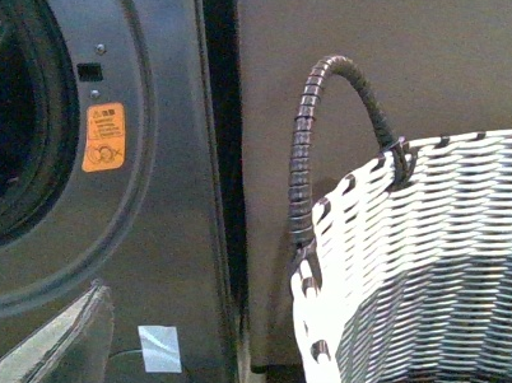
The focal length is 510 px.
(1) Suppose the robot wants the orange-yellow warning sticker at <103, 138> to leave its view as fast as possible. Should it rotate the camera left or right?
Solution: right
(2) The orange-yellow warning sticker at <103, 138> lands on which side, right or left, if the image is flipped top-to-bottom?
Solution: left
